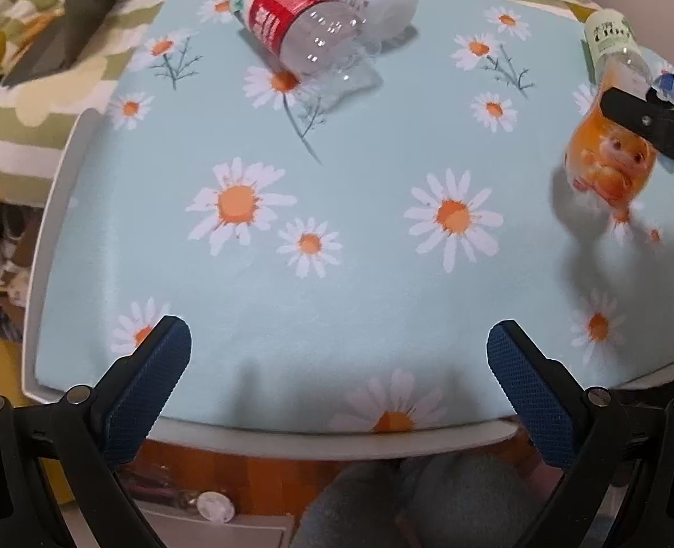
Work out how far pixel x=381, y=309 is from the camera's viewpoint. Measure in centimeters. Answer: Approx. 19.5 cm.
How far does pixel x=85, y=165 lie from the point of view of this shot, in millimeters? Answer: Approx. 192 mm.
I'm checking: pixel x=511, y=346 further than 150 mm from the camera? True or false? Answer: False.
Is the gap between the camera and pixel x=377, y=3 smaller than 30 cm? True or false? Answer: True.
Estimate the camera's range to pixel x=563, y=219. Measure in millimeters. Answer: Approx. 211 mm.
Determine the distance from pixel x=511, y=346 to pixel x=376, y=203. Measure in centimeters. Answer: Approx. 13.4 cm.
